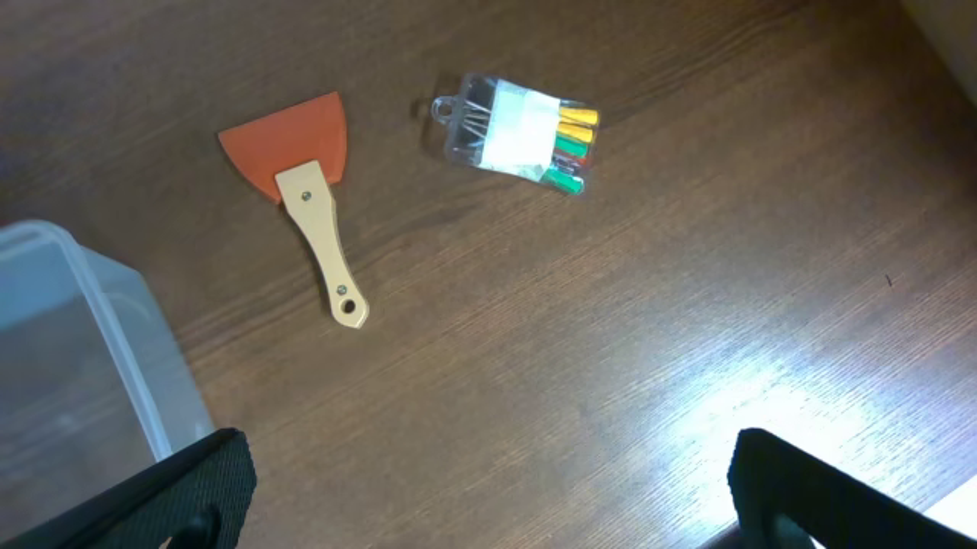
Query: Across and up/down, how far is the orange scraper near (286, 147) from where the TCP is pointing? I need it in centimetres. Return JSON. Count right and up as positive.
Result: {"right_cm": -15.7, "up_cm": 0.1}
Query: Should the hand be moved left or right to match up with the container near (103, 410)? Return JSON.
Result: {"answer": "left"}
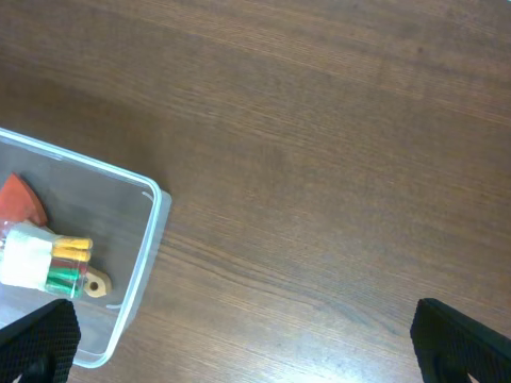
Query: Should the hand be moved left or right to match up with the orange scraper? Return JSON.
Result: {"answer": "left"}
